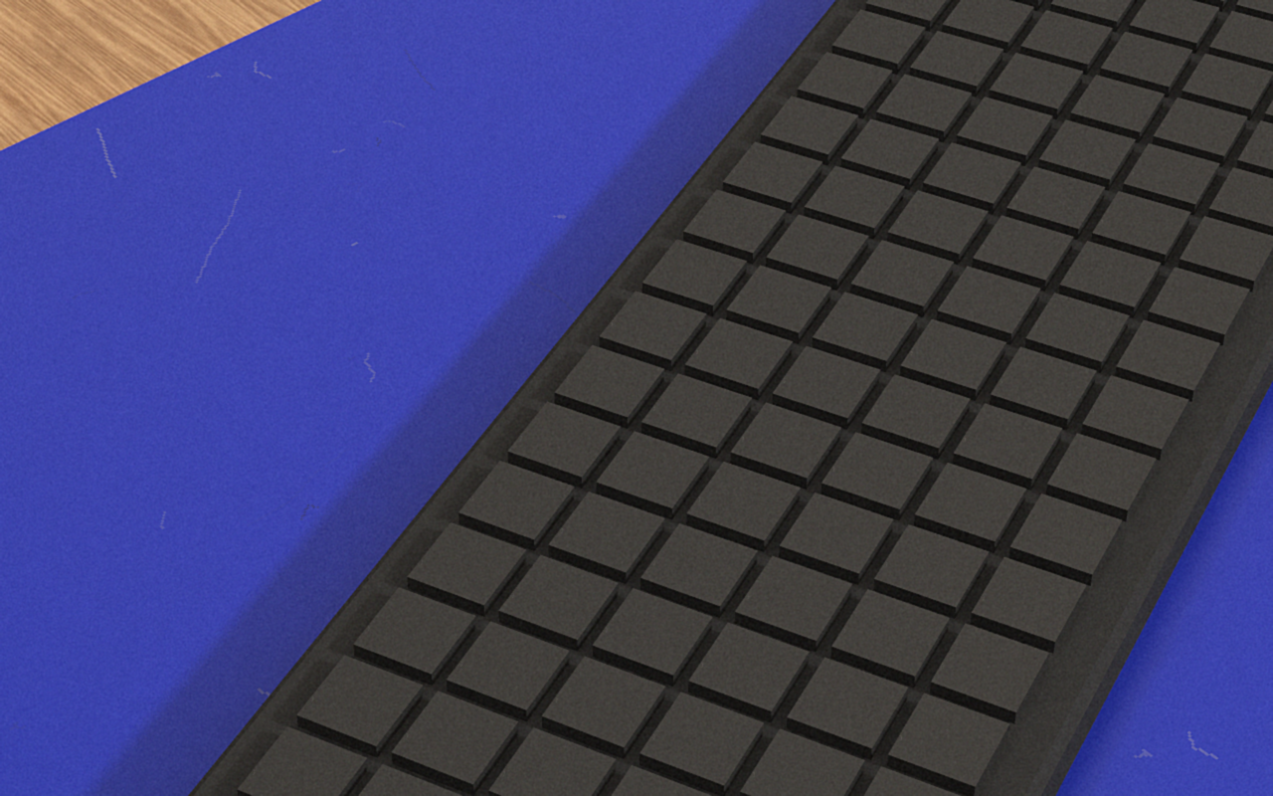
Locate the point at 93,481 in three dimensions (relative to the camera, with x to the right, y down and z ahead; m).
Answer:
(-0.107, 0.016, 0.579)

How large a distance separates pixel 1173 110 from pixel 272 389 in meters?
0.21

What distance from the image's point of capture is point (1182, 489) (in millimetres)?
557

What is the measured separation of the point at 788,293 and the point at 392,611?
0.12 meters

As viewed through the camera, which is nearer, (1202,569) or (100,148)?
(1202,569)

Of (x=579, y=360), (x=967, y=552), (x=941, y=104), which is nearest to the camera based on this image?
(x=967, y=552)

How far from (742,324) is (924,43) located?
109 mm

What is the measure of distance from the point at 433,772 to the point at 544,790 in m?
0.02

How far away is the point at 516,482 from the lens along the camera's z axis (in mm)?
554

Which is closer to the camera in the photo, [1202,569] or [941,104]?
[1202,569]

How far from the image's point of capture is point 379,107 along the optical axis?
2.209 feet

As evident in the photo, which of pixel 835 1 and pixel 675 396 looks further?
pixel 835 1

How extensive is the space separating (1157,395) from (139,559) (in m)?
0.20

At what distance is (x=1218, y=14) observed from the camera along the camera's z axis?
67.7 centimetres

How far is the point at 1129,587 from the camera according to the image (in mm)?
538

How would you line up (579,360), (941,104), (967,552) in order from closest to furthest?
(967,552) < (579,360) < (941,104)

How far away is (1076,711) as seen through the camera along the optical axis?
516mm

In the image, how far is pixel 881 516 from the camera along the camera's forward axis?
0.55 m

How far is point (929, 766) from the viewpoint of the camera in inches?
19.73

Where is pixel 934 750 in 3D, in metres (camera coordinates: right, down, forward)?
(0.051, 0.060, 0.504)

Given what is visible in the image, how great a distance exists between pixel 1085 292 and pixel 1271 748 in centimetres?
11.2

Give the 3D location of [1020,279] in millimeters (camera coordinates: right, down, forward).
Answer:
(79, -24, 603)

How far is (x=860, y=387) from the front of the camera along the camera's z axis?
57.5cm
